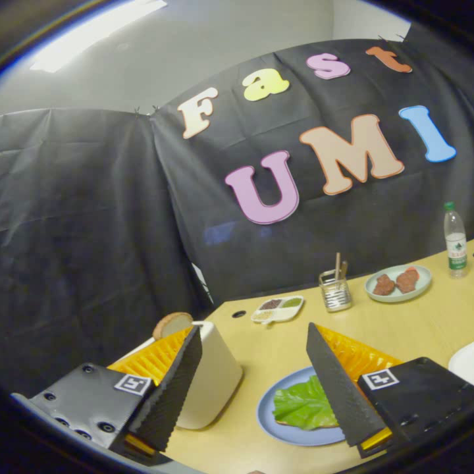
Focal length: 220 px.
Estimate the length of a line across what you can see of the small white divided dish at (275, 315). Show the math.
Actual span ~ 17.4 cm
Edge pixels: (251, 316), (303, 303)
Apparent span = sqrt((303 - 251)**2 + (316 - 303)**2) = 54 px
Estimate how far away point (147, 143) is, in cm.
103.1
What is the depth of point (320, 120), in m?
0.747
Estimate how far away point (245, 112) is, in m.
0.859
